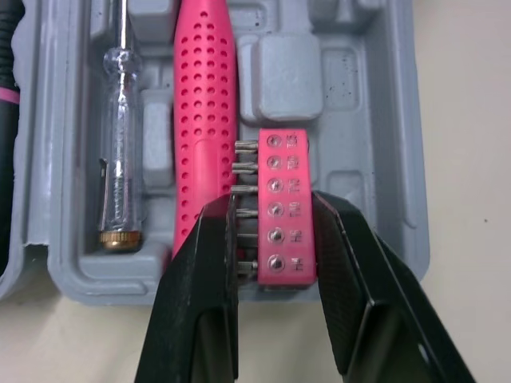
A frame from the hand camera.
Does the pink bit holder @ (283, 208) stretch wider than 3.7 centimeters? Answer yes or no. no
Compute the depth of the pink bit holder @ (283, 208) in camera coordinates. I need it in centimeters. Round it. 9 centimeters, roughly.
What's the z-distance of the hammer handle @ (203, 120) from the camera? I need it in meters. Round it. Close to 0.10 meters.
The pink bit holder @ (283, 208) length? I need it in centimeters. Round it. around 5 centimeters
